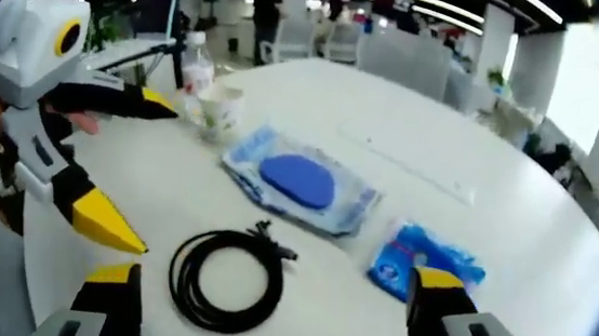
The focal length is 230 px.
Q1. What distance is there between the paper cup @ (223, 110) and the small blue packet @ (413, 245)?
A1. 31.0 cm

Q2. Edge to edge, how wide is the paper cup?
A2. 6.1 cm

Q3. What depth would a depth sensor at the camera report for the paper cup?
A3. 33.3 cm

